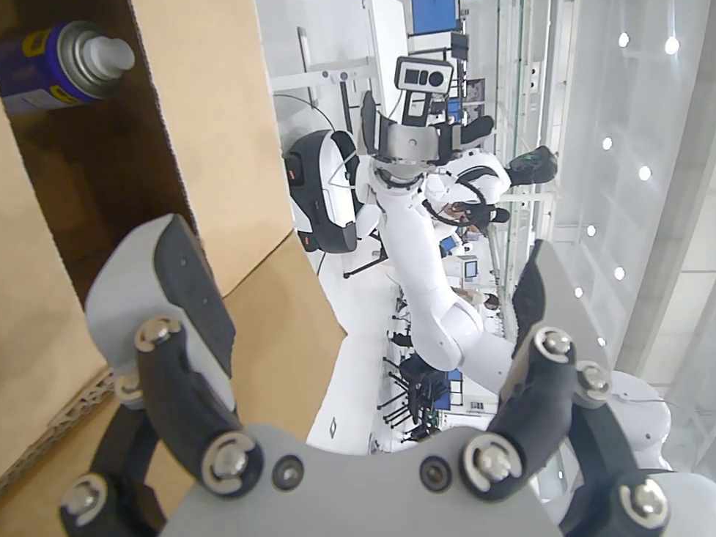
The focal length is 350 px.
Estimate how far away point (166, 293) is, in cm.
8.2
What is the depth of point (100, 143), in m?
0.279
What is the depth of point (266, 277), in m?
0.270
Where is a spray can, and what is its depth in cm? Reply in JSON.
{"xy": [56, 67], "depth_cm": 18.4}
